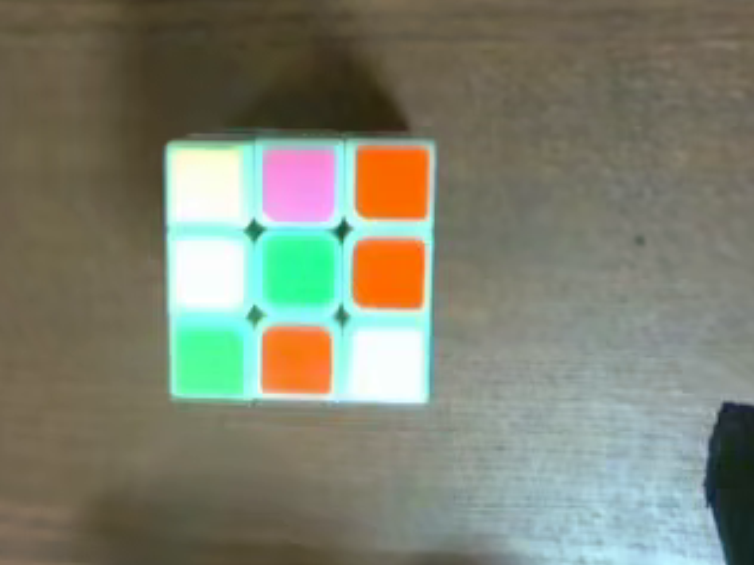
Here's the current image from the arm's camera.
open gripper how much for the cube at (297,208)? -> Around 5.5 cm.
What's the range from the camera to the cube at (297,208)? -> Around 16.3 cm.
